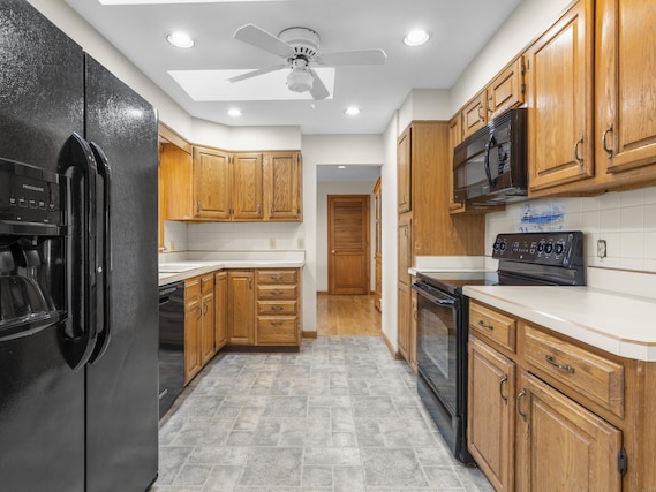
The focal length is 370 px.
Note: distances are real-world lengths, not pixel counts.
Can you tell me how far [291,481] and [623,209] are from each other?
1.94m

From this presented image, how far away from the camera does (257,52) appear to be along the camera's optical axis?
96.6 inches

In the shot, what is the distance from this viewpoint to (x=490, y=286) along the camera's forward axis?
184 centimetres

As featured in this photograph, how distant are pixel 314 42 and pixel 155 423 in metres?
2.22

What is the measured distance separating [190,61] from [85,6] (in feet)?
2.34

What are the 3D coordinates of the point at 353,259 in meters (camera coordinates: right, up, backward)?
(0.53, -0.29, -7.80)

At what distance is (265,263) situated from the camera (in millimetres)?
3708

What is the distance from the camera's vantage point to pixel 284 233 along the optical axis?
429cm

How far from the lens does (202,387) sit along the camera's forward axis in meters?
2.80

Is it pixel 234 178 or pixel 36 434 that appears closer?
pixel 36 434

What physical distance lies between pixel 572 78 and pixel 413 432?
77.1 inches

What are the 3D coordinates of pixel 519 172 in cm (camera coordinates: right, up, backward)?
(98, 38, -191)

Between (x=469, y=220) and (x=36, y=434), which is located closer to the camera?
(x=36, y=434)

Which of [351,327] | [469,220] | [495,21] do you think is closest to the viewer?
[495,21]

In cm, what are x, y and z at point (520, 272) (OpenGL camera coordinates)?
(113, -16, -218)

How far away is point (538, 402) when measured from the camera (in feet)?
4.06

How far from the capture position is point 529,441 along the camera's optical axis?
1.28m

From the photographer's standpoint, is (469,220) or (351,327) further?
(351,327)

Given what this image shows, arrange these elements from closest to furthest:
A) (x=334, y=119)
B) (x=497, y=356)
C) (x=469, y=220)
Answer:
(x=497, y=356)
(x=469, y=220)
(x=334, y=119)

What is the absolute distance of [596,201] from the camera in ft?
5.89

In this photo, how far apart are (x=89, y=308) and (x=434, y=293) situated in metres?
1.72

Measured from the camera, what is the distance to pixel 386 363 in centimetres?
338

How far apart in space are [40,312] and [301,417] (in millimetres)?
1804
